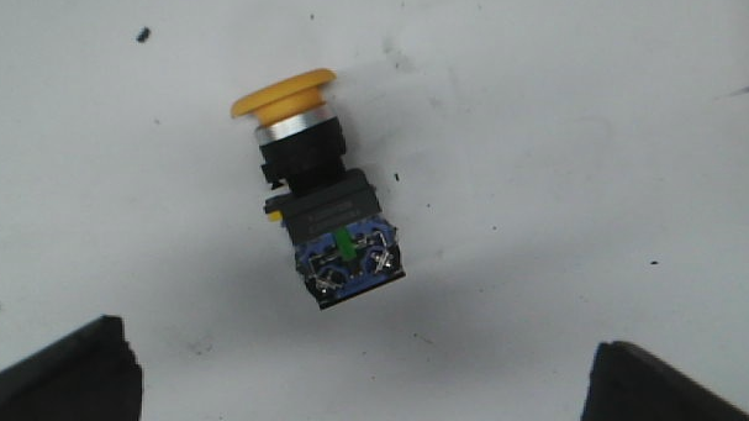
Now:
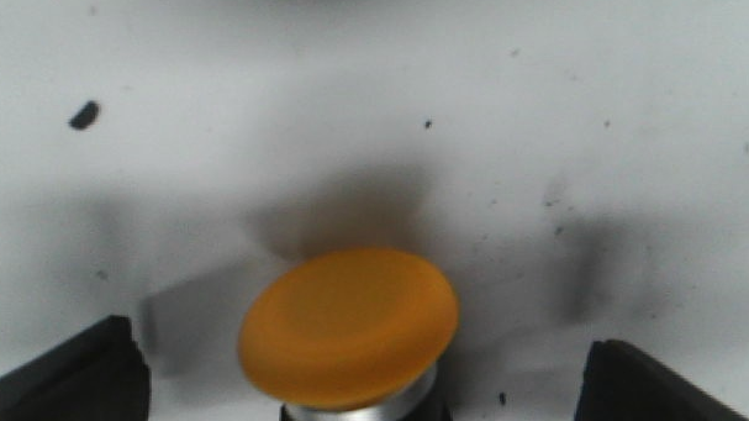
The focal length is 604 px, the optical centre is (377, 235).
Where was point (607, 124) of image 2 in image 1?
[403, 5]
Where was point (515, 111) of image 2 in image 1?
[355, 4]
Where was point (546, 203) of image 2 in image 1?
[385, 50]
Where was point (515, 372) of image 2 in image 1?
[398, 158]
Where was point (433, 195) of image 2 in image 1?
[325, 54]
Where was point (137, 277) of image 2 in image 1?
[176, 123]
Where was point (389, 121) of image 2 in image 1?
[293, 18]
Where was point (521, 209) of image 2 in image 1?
[373, 56]
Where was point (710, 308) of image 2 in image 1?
[496, 100]
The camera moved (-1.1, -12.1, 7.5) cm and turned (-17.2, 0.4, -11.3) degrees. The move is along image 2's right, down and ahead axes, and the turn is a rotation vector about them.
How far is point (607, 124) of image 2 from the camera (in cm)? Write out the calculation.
Match in image 1: (403, 5)
Lens distortion: small
With the camera's turn undone = (403, 5) rotated by (17.2, -0.4, 11.3) degrees = (476, -224)
Shift in y = -224 − 124 = -348 px
Pixels from centre = -224 − 235 = -459 px
Depth = (focal length × move down − pixels from centre × move ahead) ÷ shift = (604 × (-12.1) − (-459) × 7.5) ÷ (-348) = (-7308.4 − (-3442.5)) ÷ (-348) = -3865.9 ÷ (-348) = 11.1 cm
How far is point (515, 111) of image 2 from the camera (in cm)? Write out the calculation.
Match in image 1: (355, 4)
Lens distortion: small
With the camera's turn undone = (355, 4) rotated by (17.2, -0.4, 11.3) degrees = (421, -238)
Shift in y = -238 − 111 = -349 px
Pixels from centre = -238 − 235 = -473 px
Depth = (focal length × move down − pixels from centre × move ahead) ÷ shift = (604 × (-12.1) − (-473) × 7.5) ÷ (-349) = (-7308.4 − (-3547.5)) ÷ (-349) = -3760.9 ÷ (-349) = 10.8 cm
